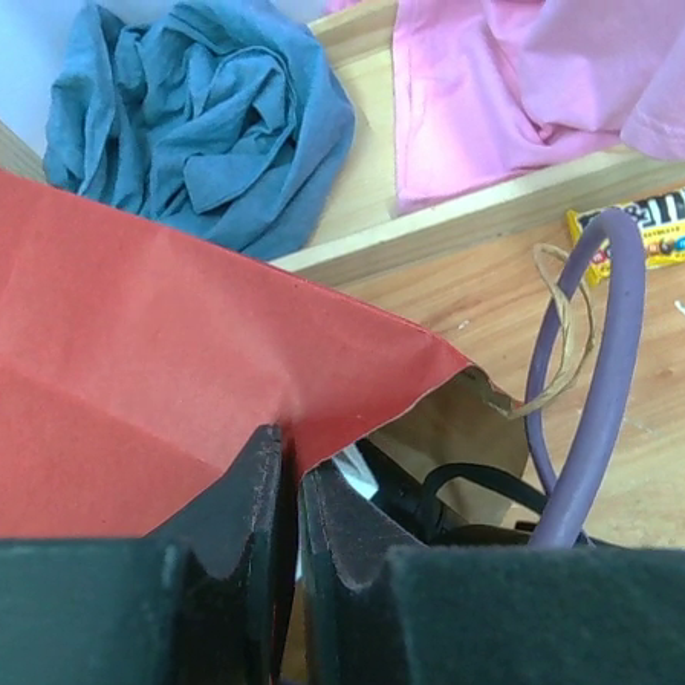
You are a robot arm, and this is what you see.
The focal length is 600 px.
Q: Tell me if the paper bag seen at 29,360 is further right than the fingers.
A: No.
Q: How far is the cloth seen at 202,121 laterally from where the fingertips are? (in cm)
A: 7.9 cm left.
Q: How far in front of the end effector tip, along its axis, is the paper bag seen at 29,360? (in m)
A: 0.032 m.
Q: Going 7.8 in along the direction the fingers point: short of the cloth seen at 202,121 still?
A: Yes.
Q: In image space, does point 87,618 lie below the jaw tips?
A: Yes.
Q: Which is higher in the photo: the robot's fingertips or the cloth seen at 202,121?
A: The cloth seen at 202,121.
